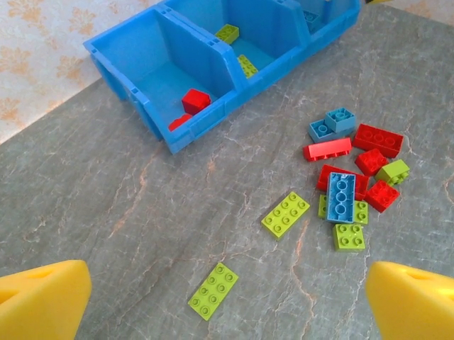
Q: Tell me how the hand must move, in its own frame, to be at the green brick at pixel column 208, row 297. A rough figure will do.
A: You'd move 22 mm left, 217 mm down and 170 mm forward.
Q: whats the distance to the light blue brick at pixel column 341, row 183 from the gripper fingers
A rough figure will do.
A: 320 mm from the fingertips.
